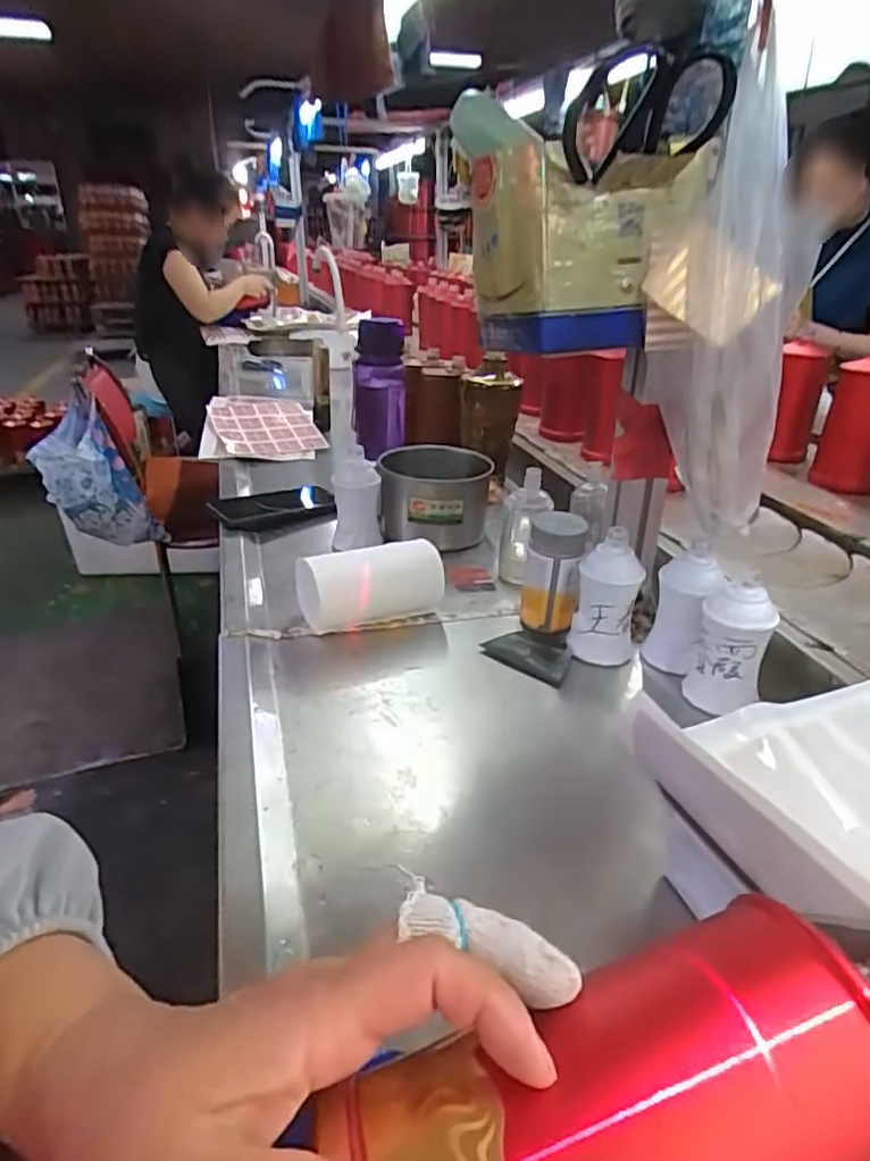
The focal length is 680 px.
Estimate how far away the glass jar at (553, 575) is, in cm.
65.5
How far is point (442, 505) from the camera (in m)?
0.810
